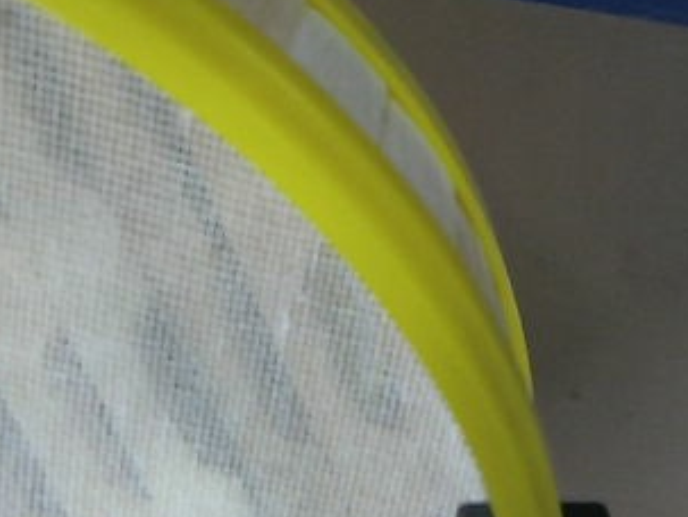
Input: In terms of depth, which comes first from the camera: point 10,452 or point 527,96?
Output: point 10,452
Input: For this image, determine the depth of point 344,363. (Unit: millimetres) Number only.
Output: 159
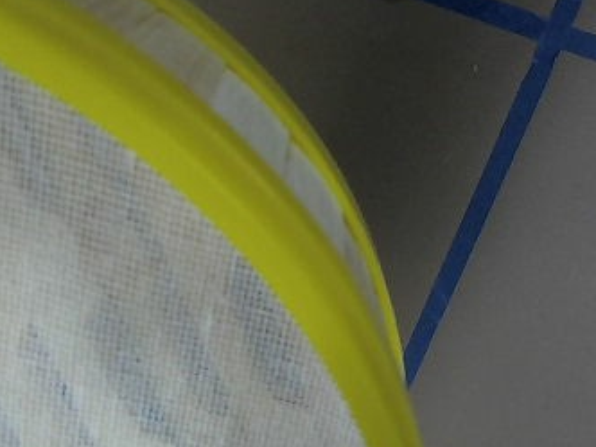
Input: In terms of depth, which comes first from the camera: point 462,115 or point 96,230?
Output: point 96,230
Input: For this image, determine the depth of point 386,157. (Unit: millimetres) Number only.
Output: 358
